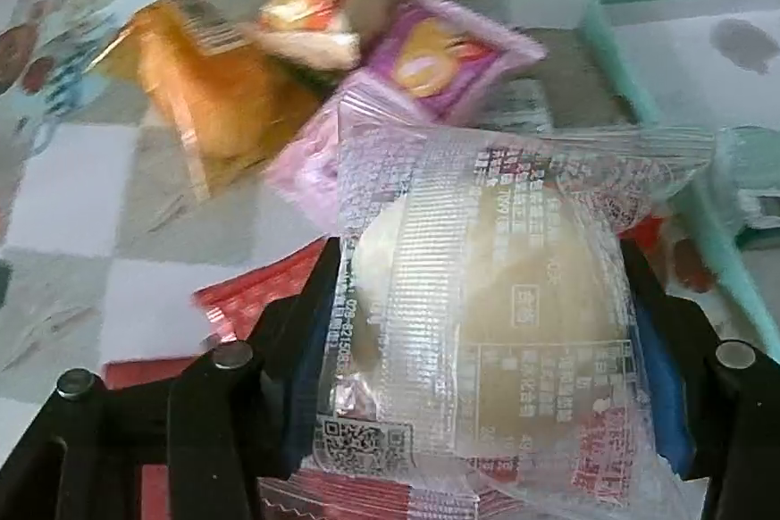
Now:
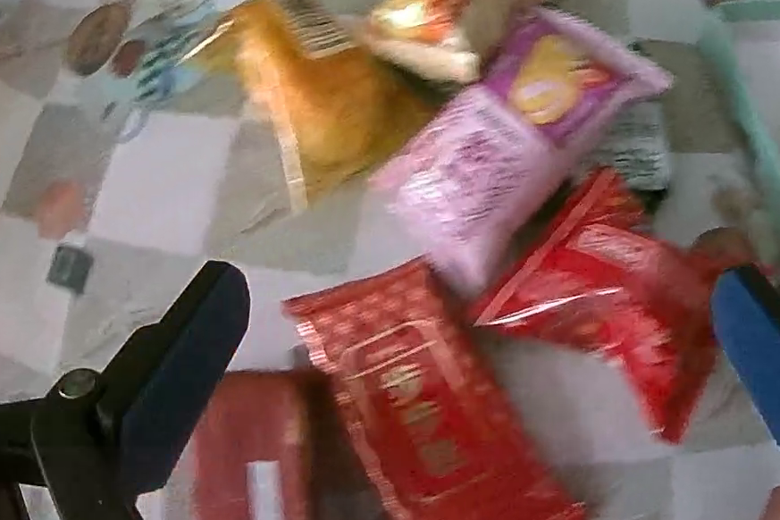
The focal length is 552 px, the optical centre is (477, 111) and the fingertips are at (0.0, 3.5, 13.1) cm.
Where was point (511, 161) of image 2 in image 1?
[397, 134]
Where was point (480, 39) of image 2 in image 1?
[361, 24]
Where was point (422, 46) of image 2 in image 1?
[307, 34]
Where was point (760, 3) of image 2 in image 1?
out of view
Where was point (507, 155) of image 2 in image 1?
[392, 128]
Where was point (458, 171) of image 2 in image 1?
[349, 148]
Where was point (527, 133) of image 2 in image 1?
[410, 107]
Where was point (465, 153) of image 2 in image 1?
[354, 130]
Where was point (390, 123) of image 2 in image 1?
[283, 114]
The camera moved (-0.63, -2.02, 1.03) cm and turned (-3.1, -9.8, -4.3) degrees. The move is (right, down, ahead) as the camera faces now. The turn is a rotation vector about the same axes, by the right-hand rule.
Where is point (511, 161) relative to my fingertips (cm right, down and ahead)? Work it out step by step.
Same point in image 1: (397, 134)
Lens distortion: small
With the camera's turn undone = (397, 134) rotated by (3.1, 9.8, 4.3) degrees = (492, 102)
Shift in y = 102 - 161 = -59 px
Pixels from centre = 102 - 111 = -9 px
Depth = (focal length * move down - pixels from centre * move ahead) / shift = (552 * (-2.02) - (-9) * 1.03) / (-59) = (-1115.04 - (-9.27)) / (-59) = -1105.77 / (-59) = 18.7 cm
Right of the camera = (x - centre x) * depth / focal length = (511 - 477) * 18.7 / 552 = 1.2 cm
Down from the camera = (y - centre y) * depth / focal length = (161 - 111) * 18.7 / 552 = 1.7 cm
From the fingertips = (right, down, depth) - fingertips = (1.2, 1.7, 18.7) - (0.0, 3.5, 13.1) = (1.2, -1.8, 5.6) cm
If I closed now, would that point be between the fingertips? no
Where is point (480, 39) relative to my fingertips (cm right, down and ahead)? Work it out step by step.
Same point in image 1: (361, 24)
Lens distortion: small
With the camera's turn undone = (361, 24) rotated by (3.1, 9.8, 4.3) degrees = (464, -10)
Shift in y = -10 - 39 = -49 px
Pixels from centre = -10 - 111 = -121 px
Depth = (focal length * move down - pixels from centre * move ahead) / shift = (552 * (-2.02) - (-121) * 1.03) / (-49) = (-1115.04 - (-124.63)) / (-49) = -990.41 / (-49) = 20.2 cm
Right of the camera = (x - centre x) * depth / focal length = (480 - 477) * 20.2 / 552 = 0.1 cm
Down from the camera = (y - centre y) * depth / focal length = (39 - 111) * 20.2 / 552 = -2.6 cm
From the fingertips = (right, down, depth) - fingertips = (0.1, -2.6, 20.2) - (0.0, 3.5, 13.1) = (0.1, -6.1, 7.1) cm
If I closed now, would that point be between the fingertips? no
